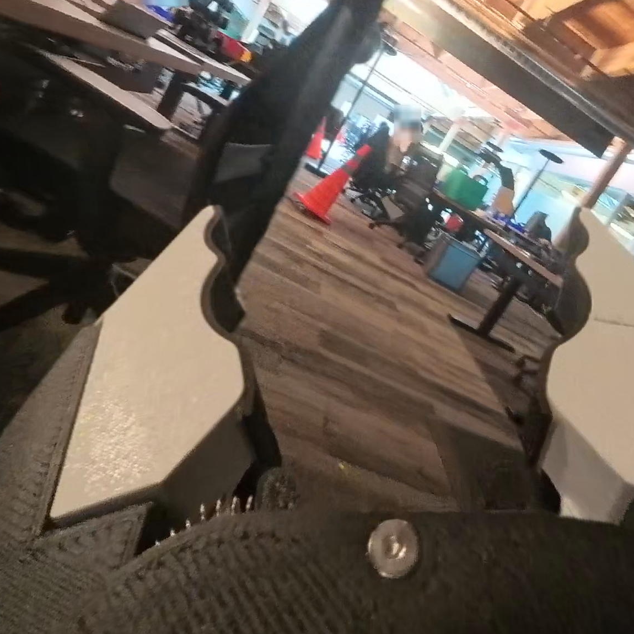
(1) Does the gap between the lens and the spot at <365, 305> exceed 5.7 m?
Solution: no
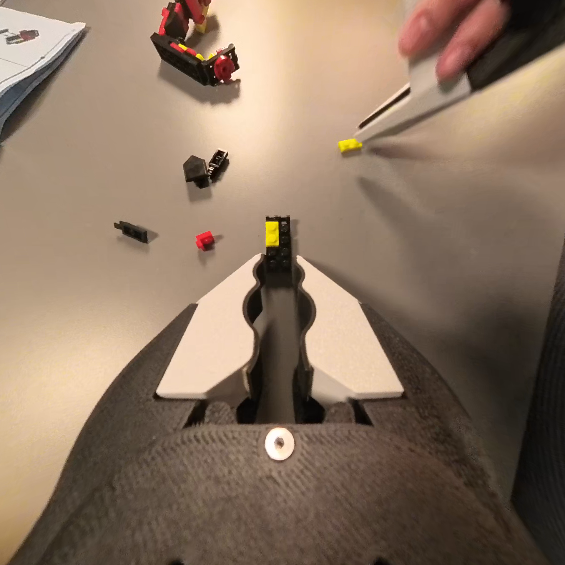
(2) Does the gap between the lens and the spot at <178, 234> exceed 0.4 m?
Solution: no
